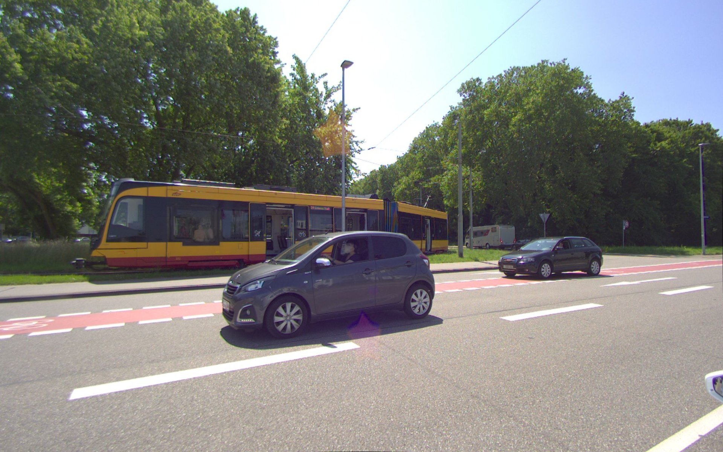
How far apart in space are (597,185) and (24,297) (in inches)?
1861

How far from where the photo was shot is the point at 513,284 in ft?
33.6

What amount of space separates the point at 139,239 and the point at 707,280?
18.4 m

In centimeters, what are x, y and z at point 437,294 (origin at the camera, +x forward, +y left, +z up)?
(654, -129, -112)

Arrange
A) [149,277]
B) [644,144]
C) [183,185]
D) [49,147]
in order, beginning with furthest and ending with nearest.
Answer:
[644,144], [49,147], [183,185], [149,277]

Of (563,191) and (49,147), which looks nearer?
(49,147)

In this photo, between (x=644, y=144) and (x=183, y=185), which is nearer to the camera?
(x=183, y=185)

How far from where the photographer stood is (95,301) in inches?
335

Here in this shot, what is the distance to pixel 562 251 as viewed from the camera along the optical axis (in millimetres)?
13296

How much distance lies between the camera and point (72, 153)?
22553 millimetres

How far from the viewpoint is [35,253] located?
52.3 ft

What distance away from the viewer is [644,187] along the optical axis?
4281 cm

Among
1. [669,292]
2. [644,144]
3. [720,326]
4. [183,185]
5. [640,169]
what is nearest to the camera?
[720,326]

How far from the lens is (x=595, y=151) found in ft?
141

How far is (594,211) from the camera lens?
4265 centimetres

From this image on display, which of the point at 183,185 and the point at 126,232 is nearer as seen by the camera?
the point at 126,232

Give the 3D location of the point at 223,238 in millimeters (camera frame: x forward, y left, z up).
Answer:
(14798, 5625, -373)

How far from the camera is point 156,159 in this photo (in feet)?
94.3

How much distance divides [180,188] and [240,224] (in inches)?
159

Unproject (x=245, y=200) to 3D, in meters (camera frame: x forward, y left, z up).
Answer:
(15.34, 4.91, 1.13)

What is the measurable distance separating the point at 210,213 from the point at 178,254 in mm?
1908

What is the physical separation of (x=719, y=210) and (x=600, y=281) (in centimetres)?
5378

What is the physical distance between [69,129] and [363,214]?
1899cm
